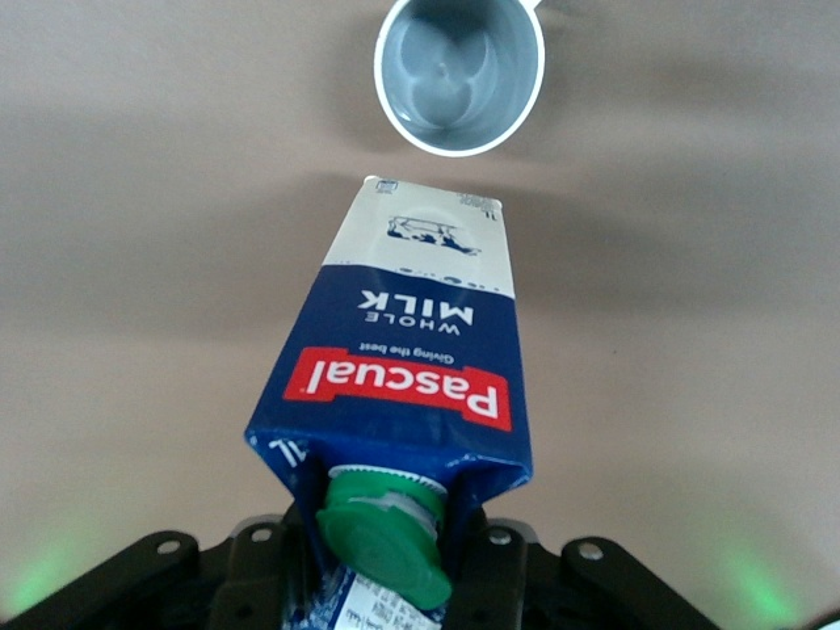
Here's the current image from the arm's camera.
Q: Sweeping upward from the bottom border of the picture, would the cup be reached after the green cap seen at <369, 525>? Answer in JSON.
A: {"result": "yes"}
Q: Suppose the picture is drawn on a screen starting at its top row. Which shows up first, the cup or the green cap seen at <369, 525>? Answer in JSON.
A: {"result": "the cup"}
